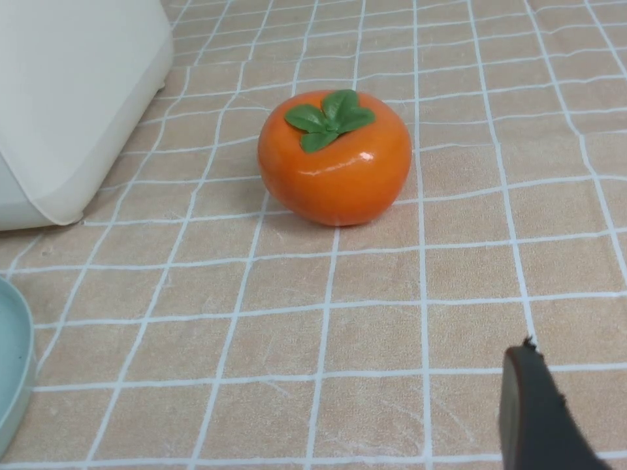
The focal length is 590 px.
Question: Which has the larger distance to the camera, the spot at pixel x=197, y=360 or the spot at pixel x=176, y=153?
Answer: the spot at pixel x=176, y=153

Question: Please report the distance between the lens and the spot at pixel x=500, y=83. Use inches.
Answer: about 16.8 inches

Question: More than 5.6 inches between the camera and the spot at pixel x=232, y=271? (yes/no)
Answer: yes

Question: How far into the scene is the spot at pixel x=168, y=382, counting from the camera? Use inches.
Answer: about 11.3 inches

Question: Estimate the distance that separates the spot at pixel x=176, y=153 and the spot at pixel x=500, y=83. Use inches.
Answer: about 9.5 inches

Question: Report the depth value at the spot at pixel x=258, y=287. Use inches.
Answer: about 12.6 inches

